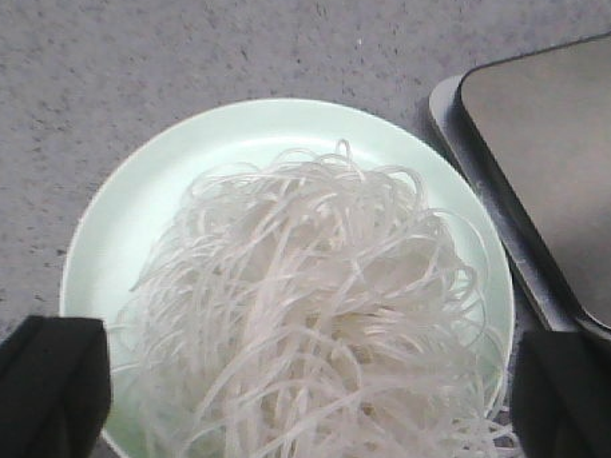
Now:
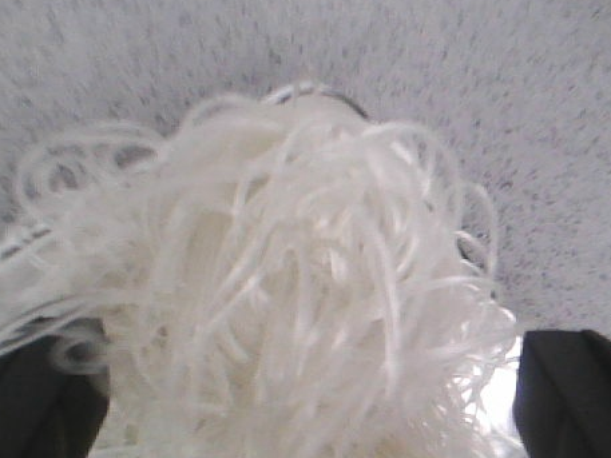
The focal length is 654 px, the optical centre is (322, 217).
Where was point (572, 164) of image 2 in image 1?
out of view
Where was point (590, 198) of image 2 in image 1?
out of view
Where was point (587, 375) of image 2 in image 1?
on the gripper
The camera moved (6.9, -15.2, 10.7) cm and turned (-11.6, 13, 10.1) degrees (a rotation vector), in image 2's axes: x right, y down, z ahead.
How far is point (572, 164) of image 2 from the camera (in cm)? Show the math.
Match in image 1: out of view, so can't triangulate
Depth by eye ≈ 29.9 cm
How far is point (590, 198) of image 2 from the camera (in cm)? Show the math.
Match in image 1: out of view, so can't triangulate
Depth by eye ≈ 29.5 cm
